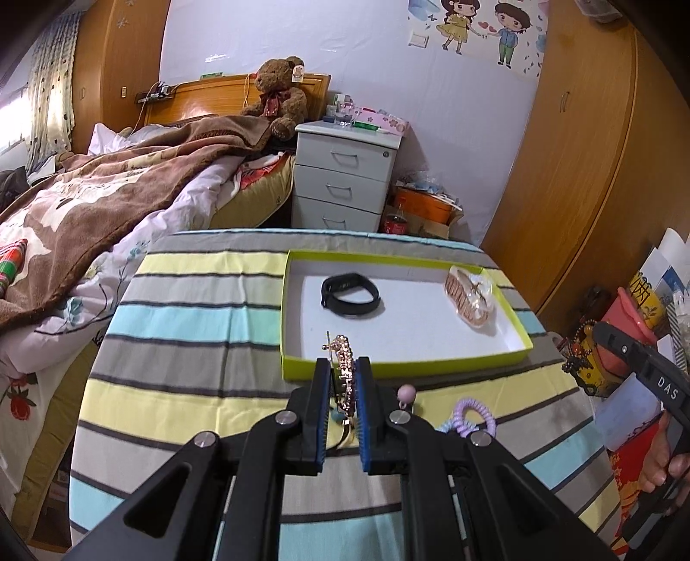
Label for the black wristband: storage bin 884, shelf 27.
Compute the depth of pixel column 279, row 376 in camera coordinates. 21.8cm.
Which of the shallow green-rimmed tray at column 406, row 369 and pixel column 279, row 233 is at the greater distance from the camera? Pixel column 279, row 233.
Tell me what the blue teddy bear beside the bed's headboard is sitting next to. The teddy bear is brown, not blue, and it sits next to a grey drawer cabinet.
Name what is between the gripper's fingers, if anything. A sparkly rose-gold hair accessory or bracelet
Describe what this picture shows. In a bedroom, a black gripper is at a striped table with a tray and small accessories on it, with a bed, a teddy bear, a drawer cabinet and wooden wardrobes behind.
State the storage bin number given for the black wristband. The black wristband goes in storage bin 884.
